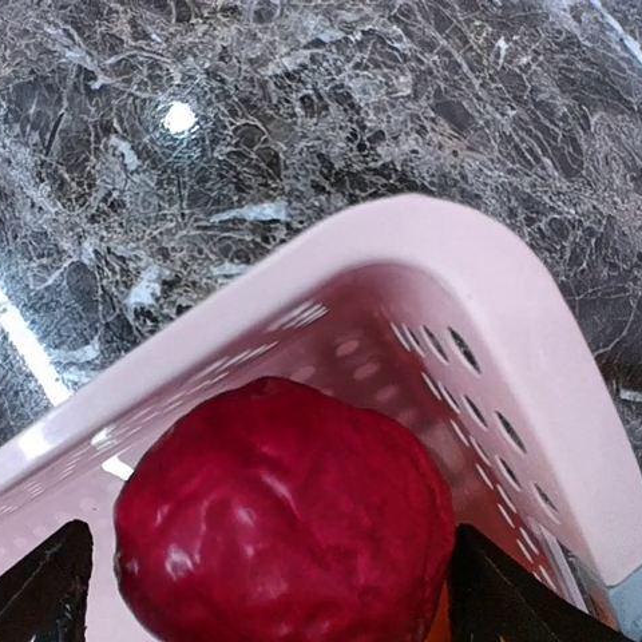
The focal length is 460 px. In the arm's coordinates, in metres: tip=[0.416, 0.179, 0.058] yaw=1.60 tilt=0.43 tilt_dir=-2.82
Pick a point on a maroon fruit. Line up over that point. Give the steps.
Maroon fruit: pixel (288, 515)
Where the gripper would land: (270, 554)
Error right in the image ≈ 0.007 m
Error up in the image ≈ 0.023 m
Image right, in the arm's axes = (cos(yaw), sin(yaw)) = (cos(1.60), sin(1.60)) = (-0.029, 1.000)
Image up, in the arm's axes = (-sin(yaw), cos(yaw)) = (-1.000, -0.029)
Move = error right × image right + error up × image up = 0.007 × (-0.029, 1.000) + 0.023 × (-1.000, -0.029) = (-0.023, 0.006) m
Target = tip + move = (0.416, 0.179) + (-0.023, 0.006) = (0.393, 0.185) m
Distance to move = √((-0.023)² + 0.006²) = 0.024 m
Already lined up (within 0.02 m)? 0.024 ≥ 0.02, so no
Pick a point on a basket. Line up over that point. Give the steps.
Basket: pixel (508, 387)
Where the gripper would land: (270, 554)
Error right in the image ≈ 0.035 m
Error up in the image ≈ 0.045 m
Image right, in the arm's axes = (cos(yaw), sin(yaw)) = (cos(1.60), sin(1.60)) = (-0.029, 1.000)
Image up, in the arm's axes = (-sin(yaw), cos(yaw)) = (-1.000, -0.029)
Move = error right × image right + error up × image up = 0.035 × (-0.029, 1.000) + 0.045 × (-1.000, -0.029) = (-0.046, 0.034) m
Target = tip + move = (0.416, 0.179) + (-0.046, 0.034) = (0.370, 0.213) m
Distance to move = √((-0.046)² + 0.034²) = 0.057 m
Already lined up (within 0.02 m)? 0.057 ≥ 0.02, so no
